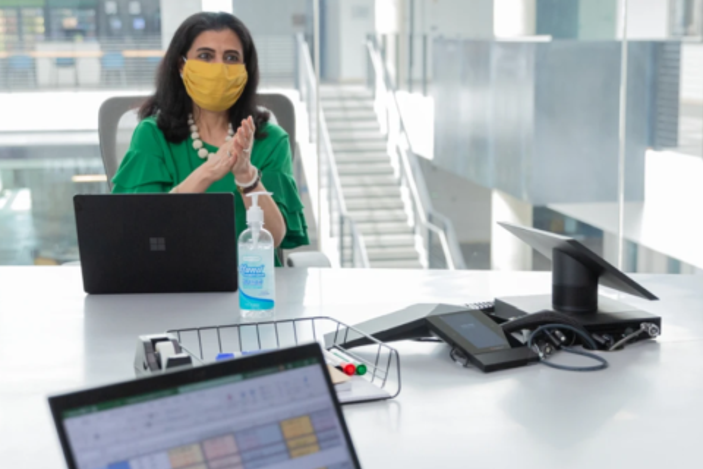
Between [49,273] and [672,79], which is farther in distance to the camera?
[672,79]

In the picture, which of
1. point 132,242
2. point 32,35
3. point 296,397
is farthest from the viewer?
point 32,35

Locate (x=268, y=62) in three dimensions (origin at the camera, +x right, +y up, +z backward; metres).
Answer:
(-0.40, 0.83, -6.01)

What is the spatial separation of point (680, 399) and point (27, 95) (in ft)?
14.9

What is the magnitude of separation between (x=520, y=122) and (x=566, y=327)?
4.50 m

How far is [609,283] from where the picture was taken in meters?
2.28

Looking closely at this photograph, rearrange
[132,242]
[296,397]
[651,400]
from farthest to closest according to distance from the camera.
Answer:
[132,242] → [651,400] → [296,397]

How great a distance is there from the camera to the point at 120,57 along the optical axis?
5971mm

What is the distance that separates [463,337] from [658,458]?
0.57 meters

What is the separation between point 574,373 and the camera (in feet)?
6.79

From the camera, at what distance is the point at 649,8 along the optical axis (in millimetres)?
6302

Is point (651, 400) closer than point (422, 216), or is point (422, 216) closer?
point (651, 400)

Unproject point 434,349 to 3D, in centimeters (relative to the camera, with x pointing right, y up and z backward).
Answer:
(15, -21, -223)

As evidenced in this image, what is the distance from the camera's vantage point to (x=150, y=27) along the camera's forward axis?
19.6 ft

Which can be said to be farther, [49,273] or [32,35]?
[32,35]

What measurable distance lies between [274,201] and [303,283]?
0.51 metres

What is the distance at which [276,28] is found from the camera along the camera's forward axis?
6.00 metres

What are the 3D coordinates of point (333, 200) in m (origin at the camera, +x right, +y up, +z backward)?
(-0.10, 0.18, -6.51)

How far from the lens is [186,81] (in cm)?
342

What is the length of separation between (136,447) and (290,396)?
185 millimetres

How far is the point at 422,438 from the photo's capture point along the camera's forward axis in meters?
1.71

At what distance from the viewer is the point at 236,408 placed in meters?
1.24

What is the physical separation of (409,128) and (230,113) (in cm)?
301
